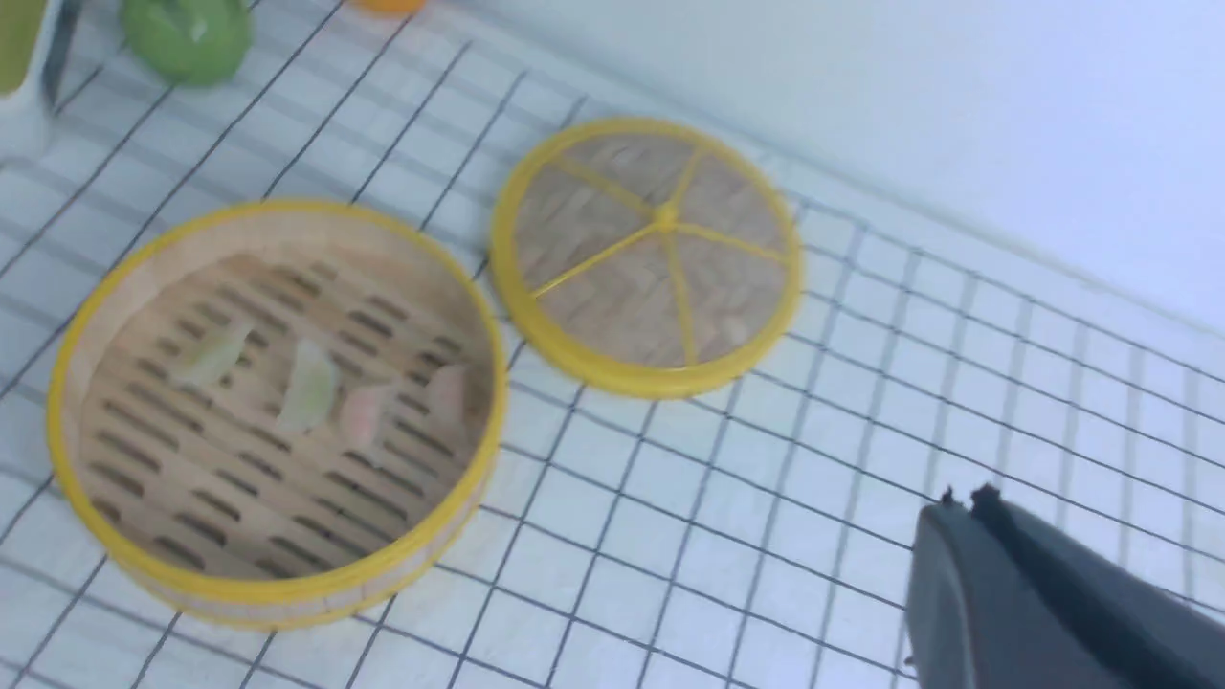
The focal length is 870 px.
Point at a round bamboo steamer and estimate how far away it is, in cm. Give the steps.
Position in the image: (274, 524)
Edge pixels: (101, 540), (466, 279)
Size in pixels = sqrt((466 - 101)^2 + (540 - 279)^2) = 449 px
Real size ≈ 21.8 cm
Distance from the camera = focal length * real size / size in pixels = 870 * 21.8 / 449 = 42.2 cm
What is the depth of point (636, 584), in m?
0.51
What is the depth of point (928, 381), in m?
0.62
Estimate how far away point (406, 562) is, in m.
0.44
